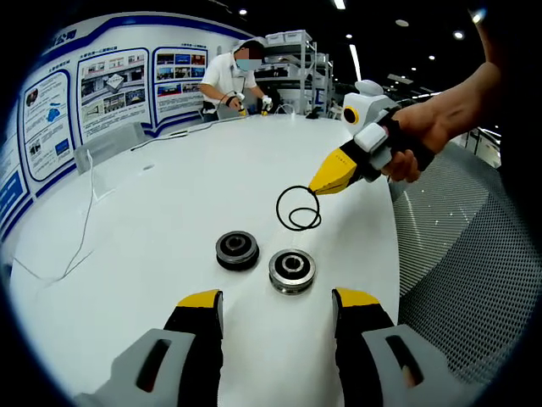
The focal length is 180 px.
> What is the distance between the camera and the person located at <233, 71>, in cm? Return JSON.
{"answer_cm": 122.8}
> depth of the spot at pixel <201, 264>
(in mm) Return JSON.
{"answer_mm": 169}
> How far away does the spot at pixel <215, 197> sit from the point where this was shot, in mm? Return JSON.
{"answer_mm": 278}
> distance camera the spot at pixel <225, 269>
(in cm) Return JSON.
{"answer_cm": 16.7}
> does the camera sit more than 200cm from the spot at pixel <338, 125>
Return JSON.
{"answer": false}
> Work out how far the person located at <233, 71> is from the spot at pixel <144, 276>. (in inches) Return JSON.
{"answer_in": 67.2}
